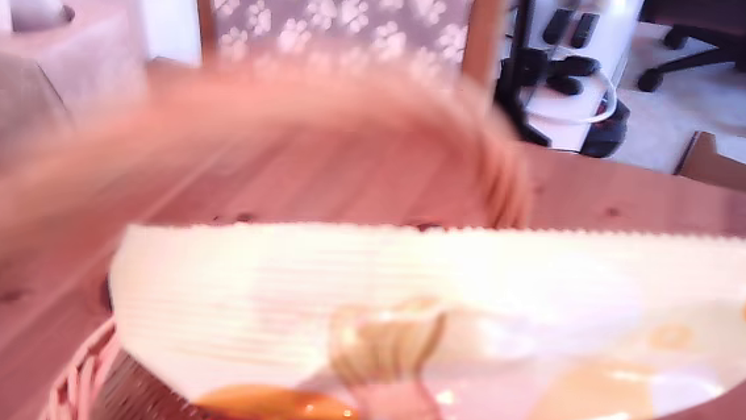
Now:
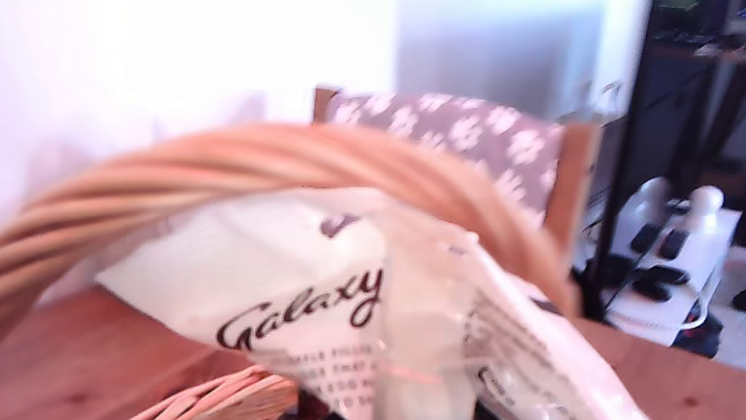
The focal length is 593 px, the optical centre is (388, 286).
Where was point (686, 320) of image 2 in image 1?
[597, 112]
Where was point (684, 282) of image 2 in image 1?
[595, 71]
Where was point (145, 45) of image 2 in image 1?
out of view
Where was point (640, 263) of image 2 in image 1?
[553, 56]
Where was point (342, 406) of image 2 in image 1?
moved
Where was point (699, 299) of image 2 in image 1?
[608, 89]
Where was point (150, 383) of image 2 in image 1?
[83, 269]
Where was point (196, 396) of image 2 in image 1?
hidden
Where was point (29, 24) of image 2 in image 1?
out of view
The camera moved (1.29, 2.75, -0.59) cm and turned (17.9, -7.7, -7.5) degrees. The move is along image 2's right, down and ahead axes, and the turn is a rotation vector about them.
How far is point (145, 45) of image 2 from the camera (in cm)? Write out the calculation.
Match in image 1: out of view, so can't triangulate
Depth by eye ≈ 55.4 cm
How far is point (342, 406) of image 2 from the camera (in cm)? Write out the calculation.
Match in image 1: it moved, so can't triangulate
Depth by eye ≈ 10.2 cm
